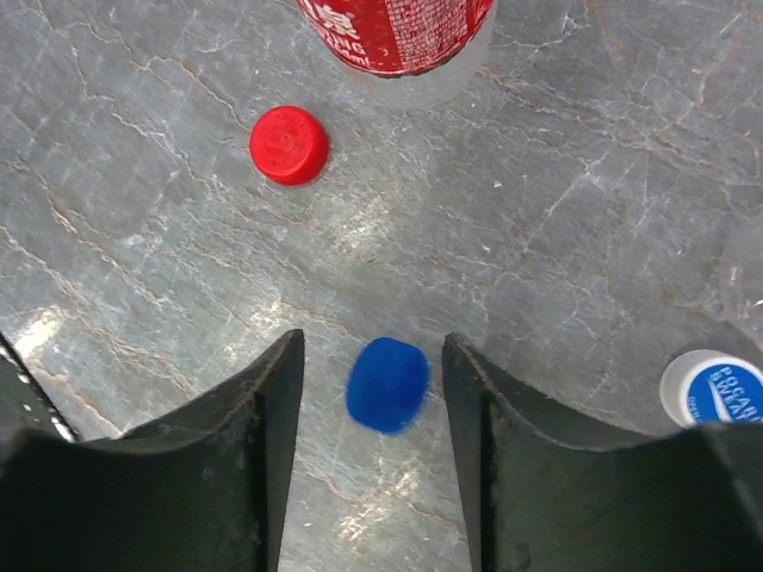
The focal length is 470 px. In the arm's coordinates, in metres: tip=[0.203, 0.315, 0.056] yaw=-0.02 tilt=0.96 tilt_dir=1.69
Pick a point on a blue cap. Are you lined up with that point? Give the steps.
Blue cap: at (388, 381)
Where the gripper would land if lowered straight down: (393, 336)
Error right in the picture ≈ -0.002 m
Error up in the picture ≈ -0.018 m
Picture right, in the arm's axes = (cos(yaw), sin(yaw)) = (cos(-0.02), sin(-0.02)) = (1.000, -0.020)
Picture up, in the arm's axes = (-sin(yaw), cos(yaw)) = (0.020, 1.000)
Move = error right × picture right + error up × picture up = -0.002 × (1.000, -0.020) + (-0.018) × (0.020, 1.000) = (-0.002, -0.018) m
New position = tip + move = (0.203, 0.315) + (-0.002, -0.018) = (0.201, 0.297) m
Distance to move = √((-0.002)² + (-0.018)²) = 0.018 m
Lined up (within 0.02 m)? 0.018 < 0.02, so yes
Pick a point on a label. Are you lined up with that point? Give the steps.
Label: at (379, 36)
Where the gripper would land if lowered straight down: (393, 336)
Error right in the picture ≈ 0.007 m (measured in the arm's xy plane; from this camera angle, the point appears left of the landing spot)
Error up in the picture ≈ 0.083 m
Picture right, in the arm's axes = (cos(yaw), sin(yaw)) = (cos(-0.02), sin(-0.02)) = (1.000, -0.020)
Picture up, in the arm's axes = (-sin(yaw), cos(yaw)) = (0.020, 1.000)
Move = error right × picture right + error up × picture up = 0.007 × (1.000, -0.020) + 0.083 × (0.020, 1.000) = (0.009, 0.083) m
New position = tip + move = (0.203, 0.315) + (0.009, 0.083) = (0.212, 0.398) m
Distance to move = √(0.009² + 0.083²) = 0.083 m
Lined up (within 0.02 m)? 0.083 ≥ 0.02, so no
